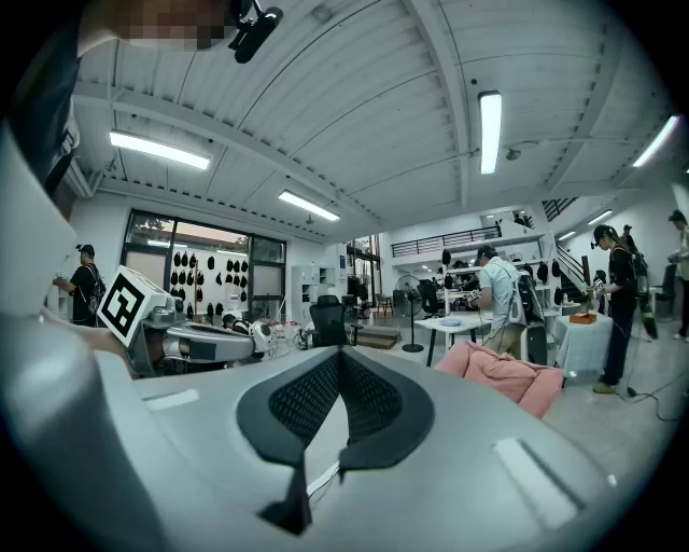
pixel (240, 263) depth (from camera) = 3.31 metres
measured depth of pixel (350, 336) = 3.56 metres
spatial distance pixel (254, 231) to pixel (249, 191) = 1.25 metres
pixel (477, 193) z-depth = 2.51 metres
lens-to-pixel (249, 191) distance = 2.43 metres
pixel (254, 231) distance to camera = 3.51 metres
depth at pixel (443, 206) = 3.08 metres
